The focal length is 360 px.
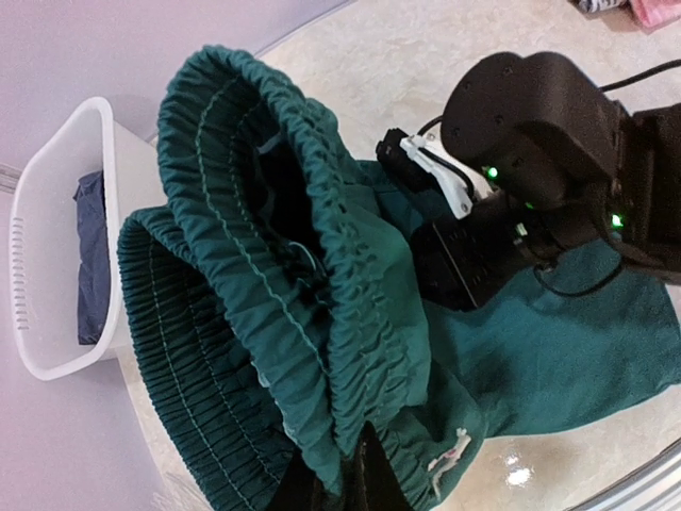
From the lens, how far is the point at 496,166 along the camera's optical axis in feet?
0.470

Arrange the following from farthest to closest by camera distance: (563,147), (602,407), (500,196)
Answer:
(602,407) → (500,196) → (563,147)

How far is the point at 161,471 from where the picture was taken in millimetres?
432

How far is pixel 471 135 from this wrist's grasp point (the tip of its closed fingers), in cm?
12.8

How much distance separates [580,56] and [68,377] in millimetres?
834

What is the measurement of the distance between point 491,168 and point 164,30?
0.465 m

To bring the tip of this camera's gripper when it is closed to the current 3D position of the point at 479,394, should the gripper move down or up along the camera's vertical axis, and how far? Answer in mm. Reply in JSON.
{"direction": "down", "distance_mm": 81}

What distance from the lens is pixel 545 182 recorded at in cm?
14.4

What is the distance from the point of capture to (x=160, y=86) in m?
0.470

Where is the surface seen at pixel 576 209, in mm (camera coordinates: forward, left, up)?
(162, -124, 22)

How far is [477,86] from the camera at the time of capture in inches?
5.79

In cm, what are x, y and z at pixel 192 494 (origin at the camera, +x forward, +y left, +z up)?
(41.0, 21.0, -34.7)

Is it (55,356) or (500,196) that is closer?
(500,196)

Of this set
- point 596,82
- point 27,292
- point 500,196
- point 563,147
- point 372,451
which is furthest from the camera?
point 27,292

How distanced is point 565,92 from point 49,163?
63.6cm

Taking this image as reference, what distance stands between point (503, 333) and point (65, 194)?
670mm

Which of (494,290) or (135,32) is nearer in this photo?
(494,290)

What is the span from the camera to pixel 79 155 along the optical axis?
45.2 cm

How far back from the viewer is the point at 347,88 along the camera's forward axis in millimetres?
428

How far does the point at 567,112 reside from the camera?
0.371ft

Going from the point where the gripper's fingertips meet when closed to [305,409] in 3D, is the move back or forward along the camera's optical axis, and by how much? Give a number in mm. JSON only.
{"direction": "back", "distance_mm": 21}

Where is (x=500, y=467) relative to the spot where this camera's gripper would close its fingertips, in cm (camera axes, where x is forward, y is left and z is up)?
(21.4, -16.7, -17.3)

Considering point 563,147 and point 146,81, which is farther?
point 146,81

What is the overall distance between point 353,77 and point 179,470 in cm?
58.8

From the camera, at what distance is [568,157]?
0.124m

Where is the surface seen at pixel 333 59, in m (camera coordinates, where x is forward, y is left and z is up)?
(0.443, 0.008, 0.256)

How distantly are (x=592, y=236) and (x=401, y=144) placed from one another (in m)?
0.145
